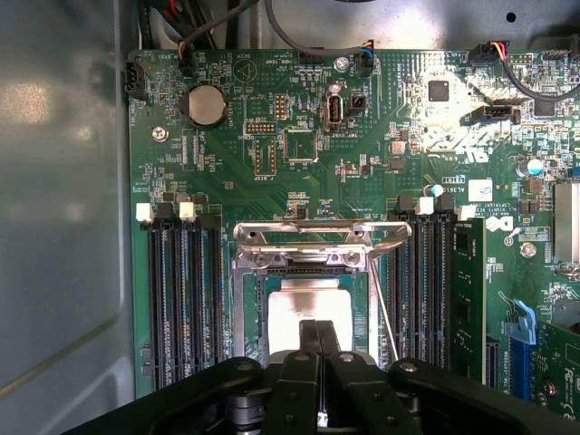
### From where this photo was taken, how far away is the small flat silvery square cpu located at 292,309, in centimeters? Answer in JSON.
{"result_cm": 18}

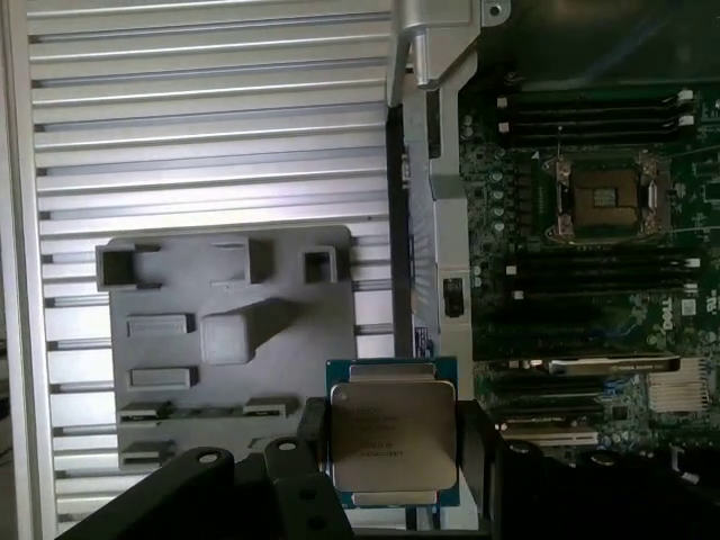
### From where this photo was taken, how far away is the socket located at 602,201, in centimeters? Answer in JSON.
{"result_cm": 37}

